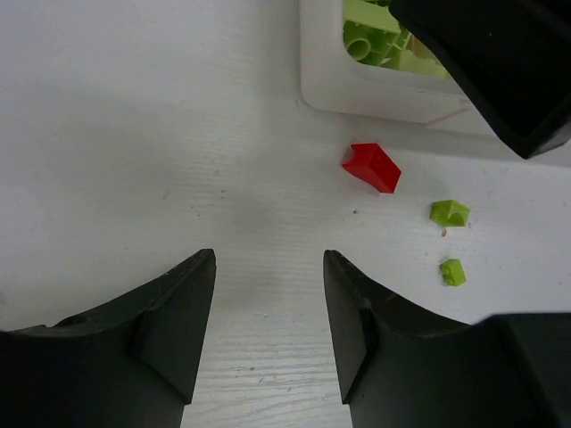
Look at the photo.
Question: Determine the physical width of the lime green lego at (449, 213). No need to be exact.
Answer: 23 millimetres

